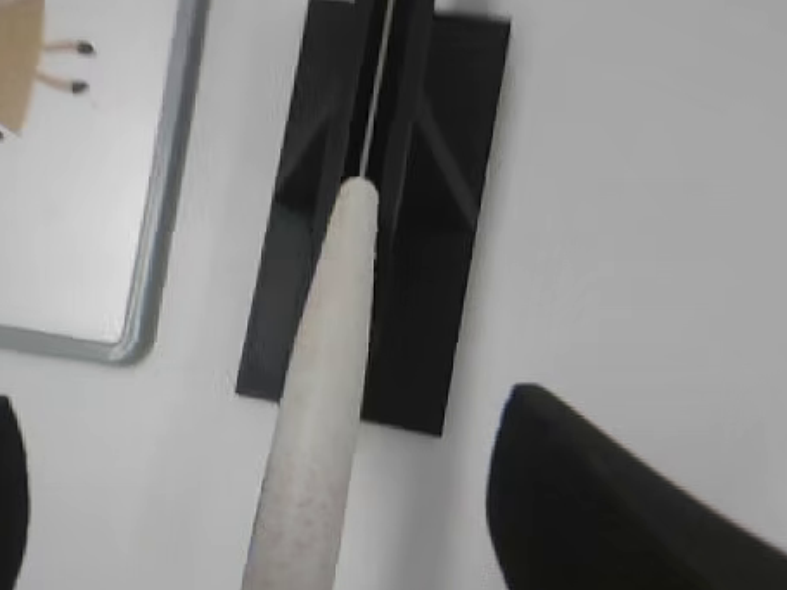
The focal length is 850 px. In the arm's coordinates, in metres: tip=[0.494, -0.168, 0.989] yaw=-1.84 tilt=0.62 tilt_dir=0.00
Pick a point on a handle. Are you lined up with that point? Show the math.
Handle: pixel (310, 490)
Where the gripper would land if lowered straight down: (309, 449)
Error right in the image ~ 0.000 m
Error up in the image ~ -0.009 m
Image right, in the arm's axes = (cos(yaw), sin(yaw)) = (cos(-1.84), sin(-1.84)) = (-0.266, -0.964)
Image up, in the arm's axes = (-sin(yaw), cos(yaw)) = (0.964, -0.266)
Move = error right * image right + error up * image up = 0.000 * (-0.266, -0.964) + (-0.009) * (0.964, -0.266) = (-0.009, 0.002) m
Goal = tip + move = (0.494, -0.168) + (-0.009, 0.002) = (0.485, -0.166) m
Length of the move = sqrt((-0.009)**2 + 0.002**2) = 0.009 m
Lined up (within 0.02 m)? 0.009 < 0.02, so yes
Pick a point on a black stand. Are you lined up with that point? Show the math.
Black stand: pixel (440, 160)
Where the gripper would land if lowered straight down: (309, 449)
Error right in the image ~ 0.033 m
Error up in the image ~ 0.084 m
Image right, in the arm's axes = (cos(yaw), sin(yaw)) = (cos(-1.84), sin(-1.84)) = (-0.266, -0.964)
Image up, in the arm's axes = (-sin(yaw), cos(yaw)) = (0.964, -0.266)
Move = error right * image right + error up * image up = 0.033 * (-0.266, -0.964) + 0.084 * (0.964, -0.266) = (0.072, -0.054) m
Goal = tip + move = (0.494, -0.168) + (0.072, -0.054) = (0.566, -0.222) m
Length of the move = sqrt(0.072**2 + (-0.054)**2) = 0.090 m
Lined up (within 0.02 m)? 0.090 >= 0.02, so no
